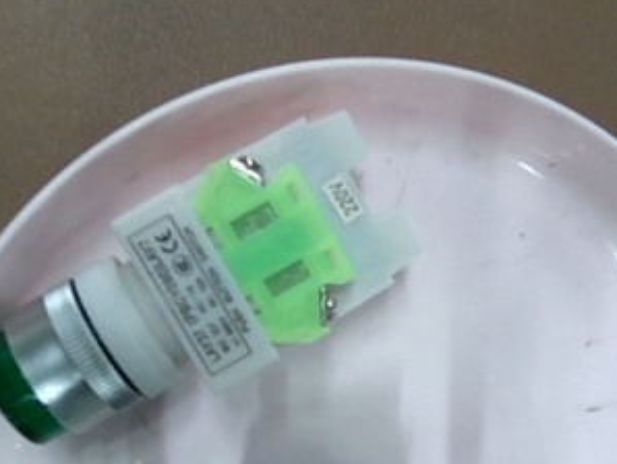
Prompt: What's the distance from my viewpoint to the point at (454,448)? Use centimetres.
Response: The camera is 18 centimetres from the point at (454,448).

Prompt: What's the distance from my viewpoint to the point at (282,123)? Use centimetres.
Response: The camera is 16 centimetres from the point at (282,123).

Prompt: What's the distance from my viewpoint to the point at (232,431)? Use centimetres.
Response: The camera is 17 centimetres from the point at (232,431).

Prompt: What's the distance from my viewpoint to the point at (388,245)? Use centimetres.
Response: The camera is 16 centimetres from the point at (388,245).

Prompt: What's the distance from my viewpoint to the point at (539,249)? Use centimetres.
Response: The camera is 18 centimetres from the point at (539,249).

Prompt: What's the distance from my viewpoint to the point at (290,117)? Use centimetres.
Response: The camera is 16 centimetres from the point at (290,117).

